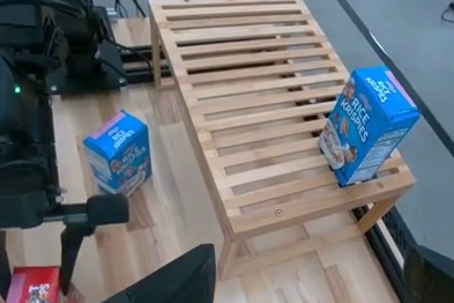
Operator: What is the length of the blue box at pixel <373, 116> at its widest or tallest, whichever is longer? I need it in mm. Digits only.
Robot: 125
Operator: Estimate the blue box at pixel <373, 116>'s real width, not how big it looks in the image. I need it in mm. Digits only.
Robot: 82
